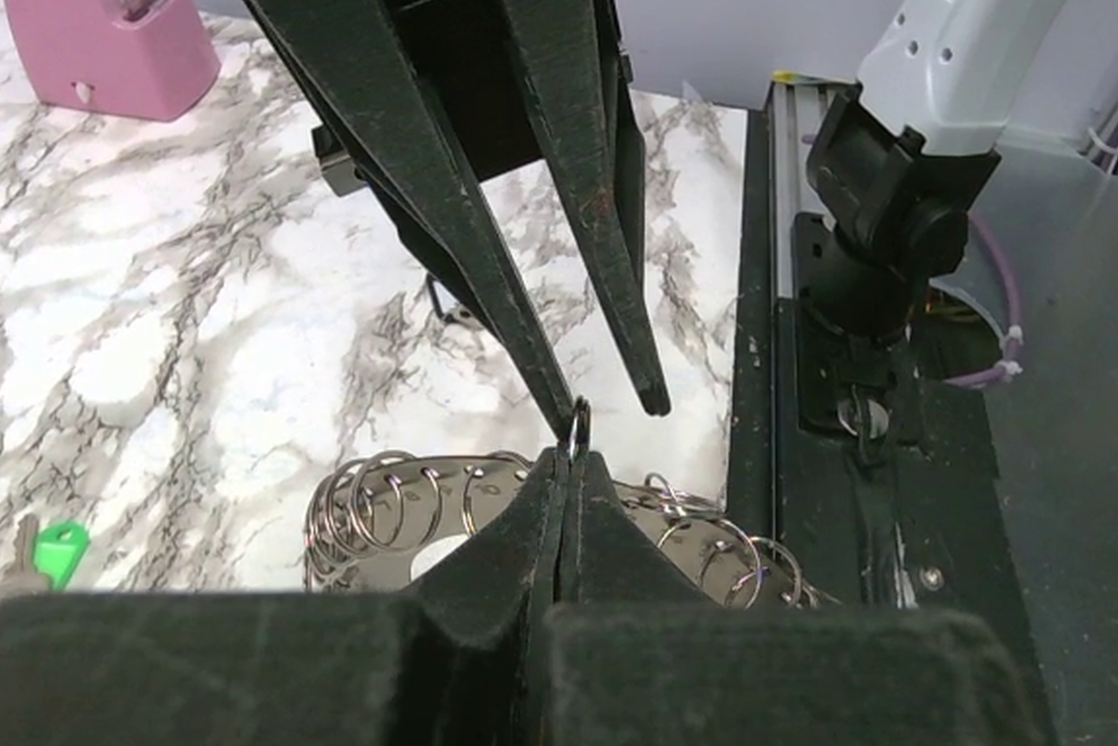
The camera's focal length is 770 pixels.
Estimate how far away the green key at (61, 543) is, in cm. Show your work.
Real size: about 2.4 cm
Opposite edges: (47, 572), (72, 522)
Apparent size = sqrt((72 - 47)^2 + (572 - 522)^2) = 56 px
Depth = focal length * real size / apparent size = 770 * 2.4 / 56 = 33.0 cm
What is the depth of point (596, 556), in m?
0.093
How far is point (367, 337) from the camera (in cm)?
44.1
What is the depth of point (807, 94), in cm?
69.2
